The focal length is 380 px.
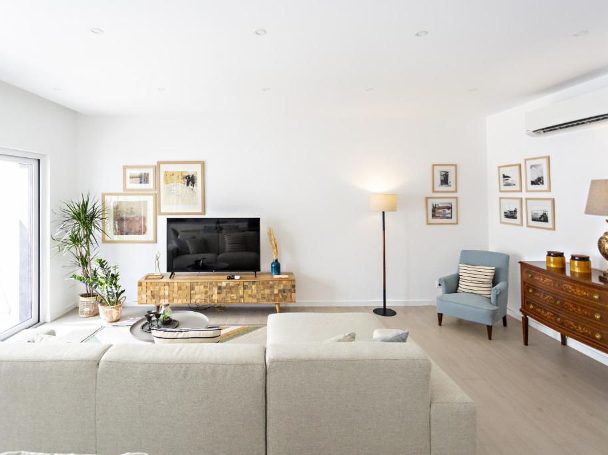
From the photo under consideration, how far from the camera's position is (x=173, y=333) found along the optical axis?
91.9 inches

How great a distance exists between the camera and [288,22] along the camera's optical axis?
2529 millimetres

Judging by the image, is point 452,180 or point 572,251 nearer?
point 572,251

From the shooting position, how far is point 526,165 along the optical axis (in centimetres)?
453

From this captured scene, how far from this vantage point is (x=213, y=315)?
5.02 metres

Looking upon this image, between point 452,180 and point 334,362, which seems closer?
point 334,362

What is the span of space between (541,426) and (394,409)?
151 centimetres

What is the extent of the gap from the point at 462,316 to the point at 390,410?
2.85 meters

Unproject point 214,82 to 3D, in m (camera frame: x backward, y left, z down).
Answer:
(-3.80, 0.89, -1.45)

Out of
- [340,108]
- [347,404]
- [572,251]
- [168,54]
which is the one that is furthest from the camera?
[340,108]

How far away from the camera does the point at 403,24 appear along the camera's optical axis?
2.56 metres

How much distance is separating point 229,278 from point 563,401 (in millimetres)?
3651

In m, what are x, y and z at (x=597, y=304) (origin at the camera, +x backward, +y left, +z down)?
(-2.93, -2.28, 0.60)

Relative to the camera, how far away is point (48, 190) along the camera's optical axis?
473 cm

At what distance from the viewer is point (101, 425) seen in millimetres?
1732

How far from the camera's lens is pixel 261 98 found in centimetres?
432

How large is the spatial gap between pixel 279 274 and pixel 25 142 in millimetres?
3286

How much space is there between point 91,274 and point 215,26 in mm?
3763

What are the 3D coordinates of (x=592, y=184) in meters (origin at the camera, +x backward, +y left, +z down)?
(-3.19, -2.44, -0.37)

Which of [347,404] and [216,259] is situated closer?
[347,404]

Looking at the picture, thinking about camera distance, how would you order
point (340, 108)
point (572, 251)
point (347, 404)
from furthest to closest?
point (340, 108)
point (572, 251)
point (347, 404)

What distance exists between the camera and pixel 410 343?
1924mm

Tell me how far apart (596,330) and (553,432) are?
38.4 inches
